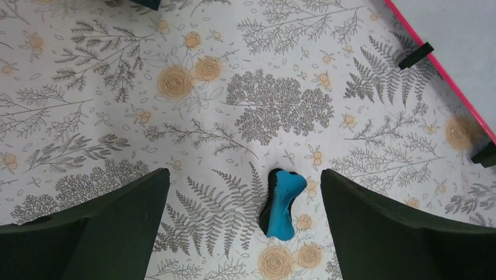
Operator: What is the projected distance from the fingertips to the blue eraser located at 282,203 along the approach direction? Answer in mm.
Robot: 42 millimetres
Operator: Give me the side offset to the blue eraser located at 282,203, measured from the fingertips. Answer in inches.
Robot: 1.5 inches to the right
